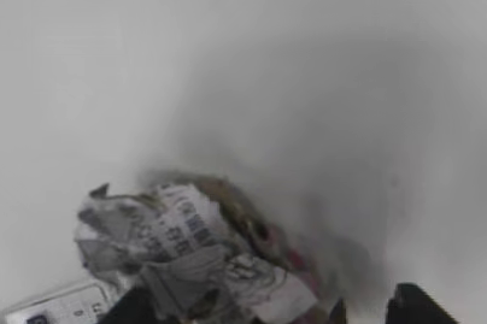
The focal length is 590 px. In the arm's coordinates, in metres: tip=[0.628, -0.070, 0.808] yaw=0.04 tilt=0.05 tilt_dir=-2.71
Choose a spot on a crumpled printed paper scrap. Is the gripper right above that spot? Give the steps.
Crumpled printed paper scrap: pixel (217, 288)
Spot straight below the gripper: (267, 303)
Gap right in the image ≈ -0.010 m
Gap up in the image ≈ 0.001 m
Image right, in the arm's axes = (cos(yaw), sin(yaw)) = (cos(0.04), sin(0.04)) = (0.999, 0.040)
Image up, in the arm's axes = (-sin(yaw), cos(yaw)) = (-0.040, 0.999)
Move = gap right × image right + gap up × image up = -0.010 × (0.999, 0.040) + 0.001 × (-0.040, 0.999) = (-0.010, 0.001) m
Goal = tip + move = (0.628, -0.070) + (-0.010, 0.001) = (0.618, -0.069) m
Distance to move = √((-0.010)² + 0.001²) = 0.010 m
Lined up (within 0.02 m)? 0.010 < 0.02, so yes
